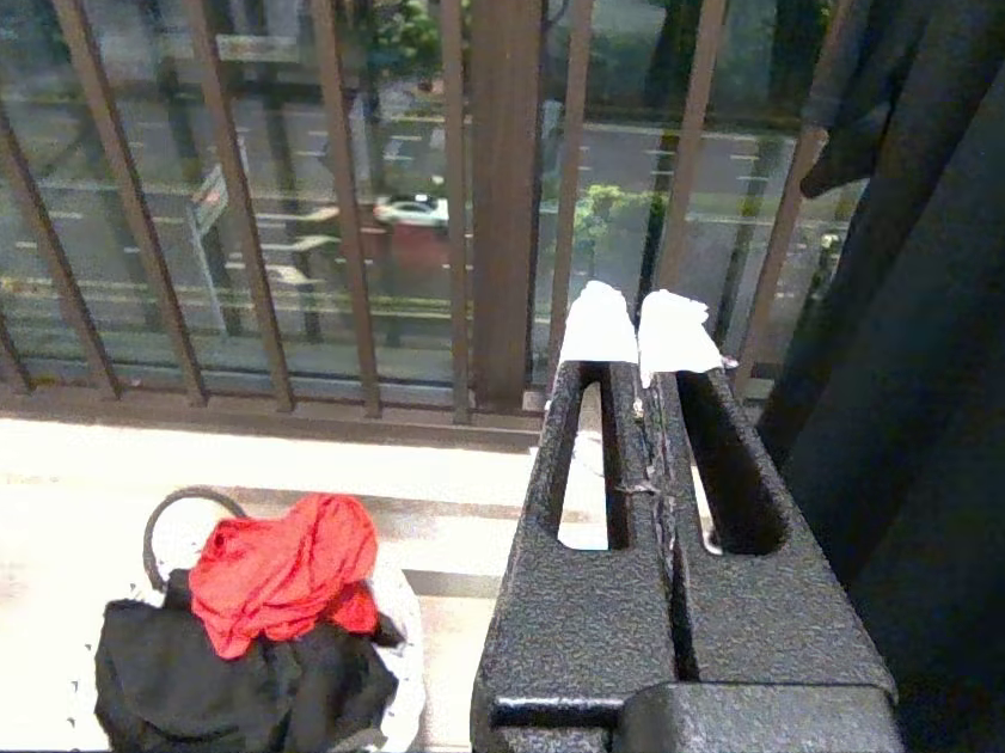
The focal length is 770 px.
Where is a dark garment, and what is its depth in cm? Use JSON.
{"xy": [240, 675], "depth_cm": 82.4}
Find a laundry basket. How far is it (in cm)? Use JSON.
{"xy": [403, 675], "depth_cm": 87.0}
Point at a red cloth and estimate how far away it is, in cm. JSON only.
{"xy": [285, 563], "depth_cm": 87.6}
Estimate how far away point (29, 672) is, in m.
1.155
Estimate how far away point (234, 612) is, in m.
0.844
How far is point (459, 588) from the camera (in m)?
1.223
